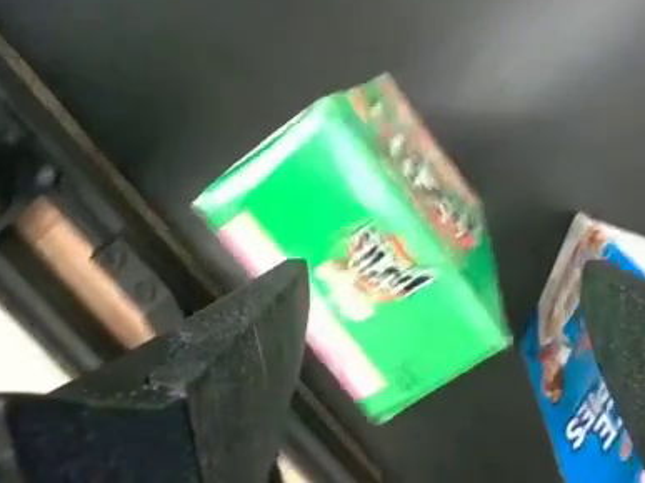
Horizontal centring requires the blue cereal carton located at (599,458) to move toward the left.
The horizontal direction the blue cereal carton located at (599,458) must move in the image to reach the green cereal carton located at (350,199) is left.
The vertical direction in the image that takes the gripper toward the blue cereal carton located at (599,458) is down.
